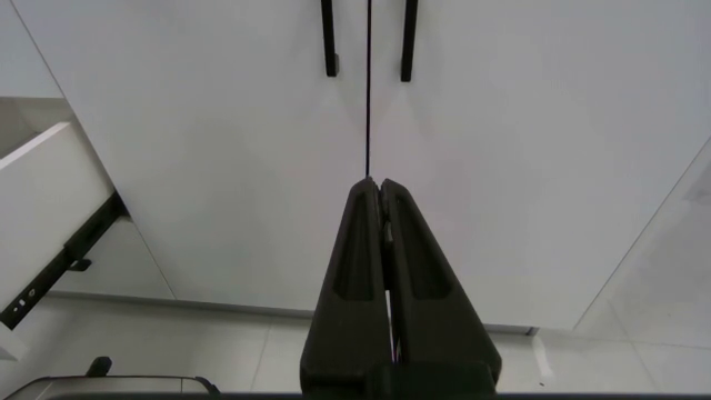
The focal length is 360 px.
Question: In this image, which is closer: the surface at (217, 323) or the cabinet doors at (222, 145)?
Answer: That's the cabinet doors at (222, 145).

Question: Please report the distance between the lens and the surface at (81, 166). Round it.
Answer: Around 52 centimetres.

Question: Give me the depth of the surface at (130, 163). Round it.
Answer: It's roughly 52 centimetres from the lens.

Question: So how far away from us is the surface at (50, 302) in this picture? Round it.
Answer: Roughly 85 centimetres.

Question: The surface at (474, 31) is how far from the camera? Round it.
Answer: 36 centimetres.

